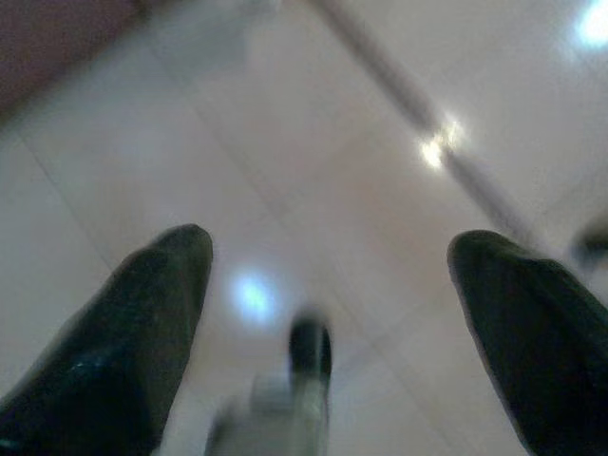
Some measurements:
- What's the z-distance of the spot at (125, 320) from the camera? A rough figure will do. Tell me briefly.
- In this image, the depth of the spot at (125, 320) is roughly 0.06 m.
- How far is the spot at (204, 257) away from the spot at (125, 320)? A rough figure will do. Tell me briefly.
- The spot at (204, 257) and the spot at (125, 320) sit about 0.04 m from each other.
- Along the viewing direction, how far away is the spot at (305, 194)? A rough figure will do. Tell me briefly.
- The spot at (305, 194) has a depth from the camera of 0.67 m.
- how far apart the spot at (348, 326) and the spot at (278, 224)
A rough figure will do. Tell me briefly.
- The straight-line distance between the spot at (348, 326) and the spot at (278, 224) is 0.21 m.
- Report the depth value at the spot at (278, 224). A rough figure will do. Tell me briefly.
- From where the picture was taken, the spot at (278, 224) is about 0.66 m away.
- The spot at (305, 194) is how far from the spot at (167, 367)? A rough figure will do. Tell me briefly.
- distance from the spot at (167, 367) to the spot at (305, 194) is roughly 0.60 m
